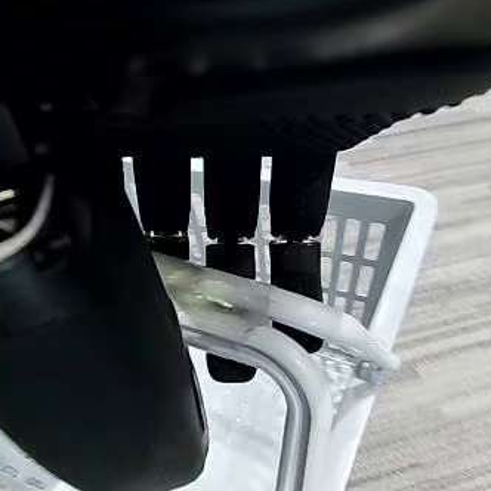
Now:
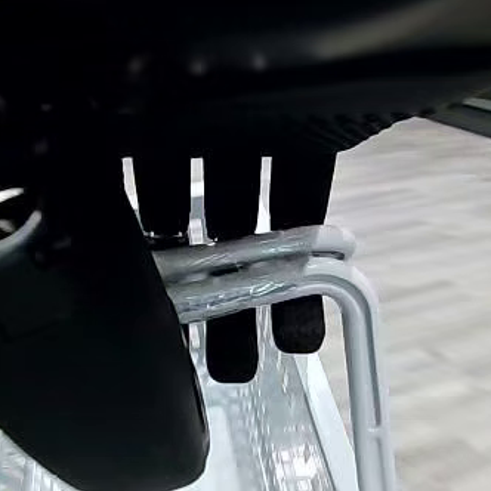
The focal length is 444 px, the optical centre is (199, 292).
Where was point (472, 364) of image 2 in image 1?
out of view
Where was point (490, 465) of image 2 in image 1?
out of view
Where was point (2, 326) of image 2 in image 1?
on the gripper
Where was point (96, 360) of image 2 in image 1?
on the gripper
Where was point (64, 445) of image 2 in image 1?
on the gripper
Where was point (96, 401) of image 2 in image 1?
on the gripper
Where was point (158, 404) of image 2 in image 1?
on the gripper
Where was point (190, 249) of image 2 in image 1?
on the gripper
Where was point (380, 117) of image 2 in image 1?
on the gripper
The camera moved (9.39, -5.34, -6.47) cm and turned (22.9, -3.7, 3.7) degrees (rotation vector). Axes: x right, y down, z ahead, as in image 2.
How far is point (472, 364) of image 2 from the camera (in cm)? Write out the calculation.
Same point in image 1: out of view, so can't triangulate
Estimated depth ≈ 101.4 cm
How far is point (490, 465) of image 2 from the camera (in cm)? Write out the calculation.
Same point in image 1: out of view, so can't triangulate
Estimated depth ≈ 79.2 cm
